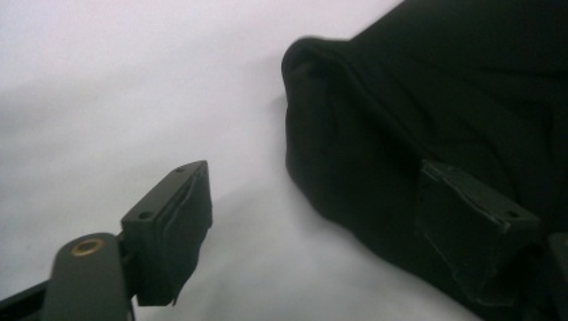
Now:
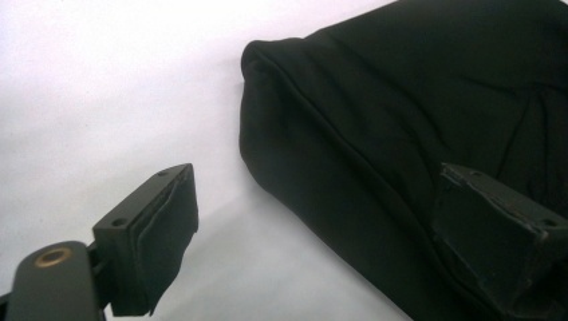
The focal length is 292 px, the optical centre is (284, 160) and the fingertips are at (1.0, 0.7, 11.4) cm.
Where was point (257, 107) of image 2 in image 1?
[304, 111]
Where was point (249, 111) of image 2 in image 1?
[295, 117]
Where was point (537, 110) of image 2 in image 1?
out of view
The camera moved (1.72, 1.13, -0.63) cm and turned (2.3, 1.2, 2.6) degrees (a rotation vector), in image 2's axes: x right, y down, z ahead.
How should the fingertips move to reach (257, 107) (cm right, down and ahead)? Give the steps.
Same point in image 1: (304, 111)
Lens distortion: small
With the camera's turn undone = (304, 111) rotated by (-2.3, -1.2, -2.6) degrees = (296, 122)
Parallax in x = 296 − 257 = 39 px
Pixels from centre = 296 − 284 = 12 px
Depth = (focal length × move right − pixels from centre × move ahead) ÷ parallax = (292 × 1.72 − 12 × (-0.63)) ÷ 39 = (502.24 − (-7.56)) ÷ 39 = 509.8 ÷ 39 = 13.1 cm
Right of the camera = (x − centre x) × depth ÷ focal length = (257 − 284) × 13.1 ÷ 292 = -1.2 cm
Down from the camera = (y − centre y) × depth ÷ focal length = (107 − 160) × 13.1 ÷ 292 = -2.4 cm
From the fingertips = (right, down, depth) − fingertips = (-1.2, -2.4, 13.1) − (1.0, 0.7, 11.4) = (-2.2, -3.1, 1.7) cm
Between the fingers? no
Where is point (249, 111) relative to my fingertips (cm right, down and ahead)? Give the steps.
Same point in image 1: (295, 117)
Lens distortion: small
With the camera's turn undone = (295, 117) rotated by (-2.3, -1.2, -2.6) degrees = (287, 129)
Parallax in x = 287 − 249 = 38 px
Pixels from centre = 287 − 284 = 3 px
Depth = (focal length × move right − pixels from centre × move ahead) ÷ parallax = (292 × 1.72 − 3 × (-0.63)) ÷ 38 = (502.24 − (-1.89)) ÷ 38 = 504.13 ÷ 38 = 13.3 cm
Right of the camera = (x − centre x) × depth ÷ focal length = (249 − 284) × 13.3 ÷ 292 = -1.6 cm
Down from the camera = (y − centre y) × depth ÷ focal length = (111 − 160) × 13.3 ÷ 292 = -2.2 cm
From the fingertips = (right, down, depth) − fingertips = (-1.6, -2.2, 13.3) − (1.0, 0.7, 11.4) = (-2.6, -2.9, 1.9) cm
Between the fingers? no
